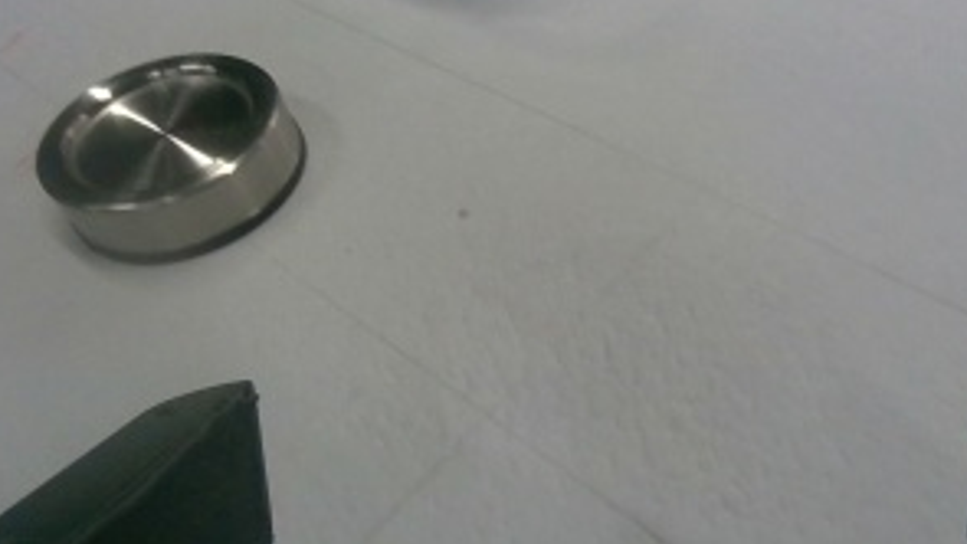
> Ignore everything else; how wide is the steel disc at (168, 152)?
67 mm
